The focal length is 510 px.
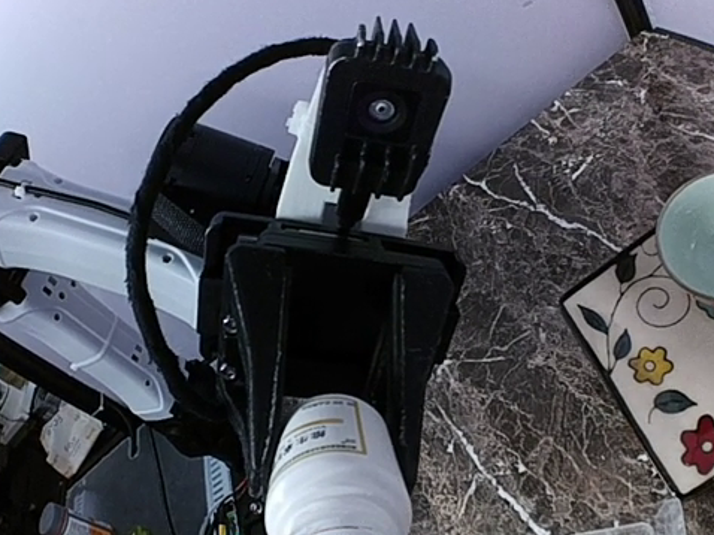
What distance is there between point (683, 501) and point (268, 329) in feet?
1.041

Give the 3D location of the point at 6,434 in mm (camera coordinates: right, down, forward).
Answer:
(-928, 425, 1083)

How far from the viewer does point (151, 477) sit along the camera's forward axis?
0.654m

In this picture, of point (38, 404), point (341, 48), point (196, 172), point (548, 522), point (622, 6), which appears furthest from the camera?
point (38, 404)

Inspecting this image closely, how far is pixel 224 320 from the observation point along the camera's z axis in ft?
0.558

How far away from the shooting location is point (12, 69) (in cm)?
46.5

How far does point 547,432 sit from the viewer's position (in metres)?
0.379

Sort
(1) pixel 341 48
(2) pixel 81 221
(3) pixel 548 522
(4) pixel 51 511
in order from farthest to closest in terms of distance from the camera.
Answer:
(4) pixel 51 511 > (3) pixel 548 522 > (2) pixel 81 221 > (1) pixel 341 48

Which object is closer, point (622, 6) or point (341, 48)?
point (341, 48)

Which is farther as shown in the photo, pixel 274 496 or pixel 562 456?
pixel 562 456

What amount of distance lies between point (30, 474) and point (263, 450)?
10.712 feet

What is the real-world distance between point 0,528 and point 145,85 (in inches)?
127.06

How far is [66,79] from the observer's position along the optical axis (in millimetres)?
494

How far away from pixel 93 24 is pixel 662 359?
0.638 metres

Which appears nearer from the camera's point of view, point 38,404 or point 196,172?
point 196,172

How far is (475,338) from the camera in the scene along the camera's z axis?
482 millimetres

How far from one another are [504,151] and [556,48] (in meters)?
0.184

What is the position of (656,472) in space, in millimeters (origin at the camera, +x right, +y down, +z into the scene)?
(217, 144, 304)

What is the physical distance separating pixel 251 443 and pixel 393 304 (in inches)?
2.62

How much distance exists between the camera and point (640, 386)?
33.9cm

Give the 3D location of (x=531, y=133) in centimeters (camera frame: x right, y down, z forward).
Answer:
(22.0, -17.1, 61.2)

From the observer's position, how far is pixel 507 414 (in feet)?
1.352

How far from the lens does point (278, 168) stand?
0.885 feet
